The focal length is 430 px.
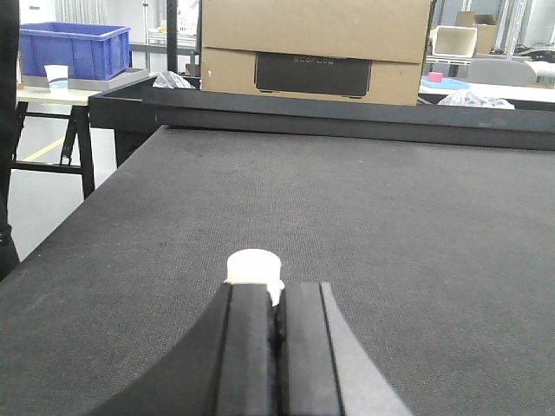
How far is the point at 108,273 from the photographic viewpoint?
1.273ft

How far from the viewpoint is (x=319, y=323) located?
0.298ft

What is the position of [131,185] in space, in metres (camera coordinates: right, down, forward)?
(-0.191, -0.004, 0.600)

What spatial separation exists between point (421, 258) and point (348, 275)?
0.297 ft

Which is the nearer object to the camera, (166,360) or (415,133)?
(166,360)

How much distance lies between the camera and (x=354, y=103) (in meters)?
0.881

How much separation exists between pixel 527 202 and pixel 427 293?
332 millimetres

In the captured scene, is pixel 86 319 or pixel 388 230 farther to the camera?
pixel 388 230

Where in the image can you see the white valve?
[253, 263]

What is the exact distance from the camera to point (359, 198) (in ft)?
1.965

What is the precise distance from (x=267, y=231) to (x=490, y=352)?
9.59 inches

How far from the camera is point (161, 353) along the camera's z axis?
30.7 cm

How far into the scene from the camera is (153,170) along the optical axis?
66.6 cm

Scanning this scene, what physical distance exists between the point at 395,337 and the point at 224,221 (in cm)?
24.0

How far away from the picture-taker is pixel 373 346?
0.322 meters

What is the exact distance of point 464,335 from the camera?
0.335 meters

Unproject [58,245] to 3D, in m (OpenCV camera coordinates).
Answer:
(-0.210, 0.057, 0.434)

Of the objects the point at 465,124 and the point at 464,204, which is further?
the point at 465,124
